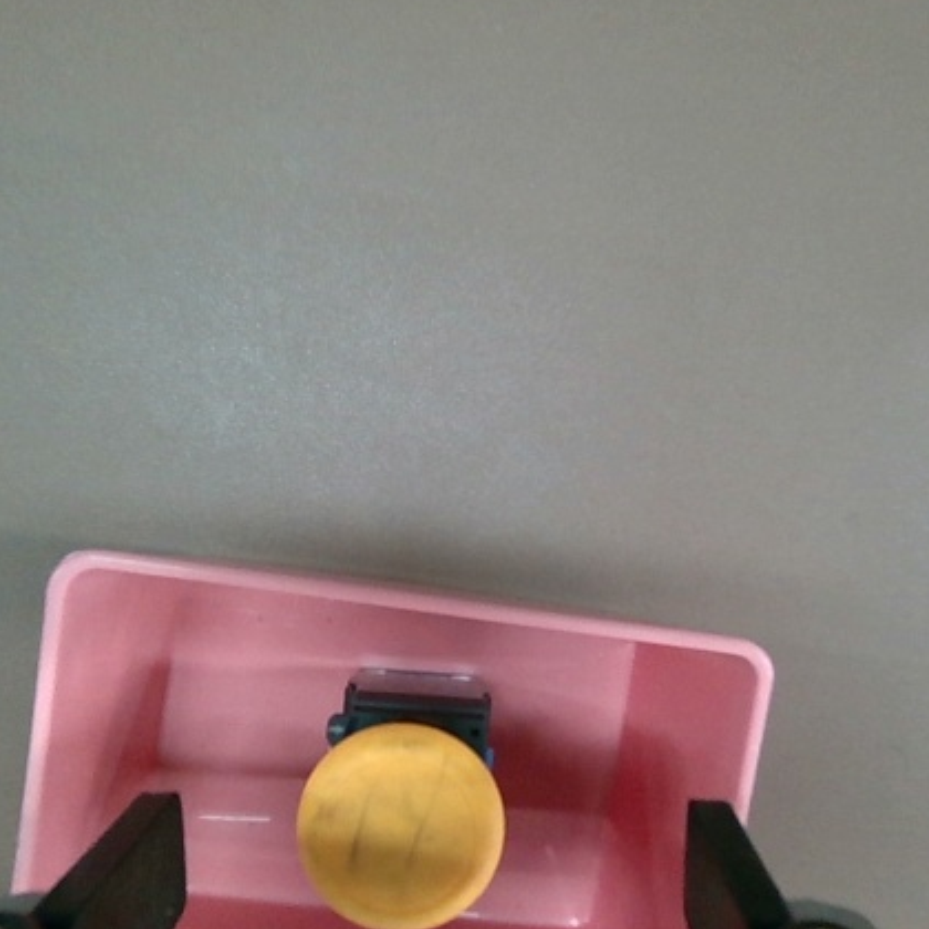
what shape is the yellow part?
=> it's round, like a flat disc.
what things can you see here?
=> a pink bin, a black device with a round yellow top inside it, a grey surface and two dark gripper fingers.
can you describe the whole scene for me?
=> a pink plastic bin sits on a plain grey surface, with a round yellow piece attached to something black inside it. the tips of a dark gripper show at the bottom left and bottom right, and the rest of the surface is empty.
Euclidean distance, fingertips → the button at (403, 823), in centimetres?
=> 1.3 centimetres
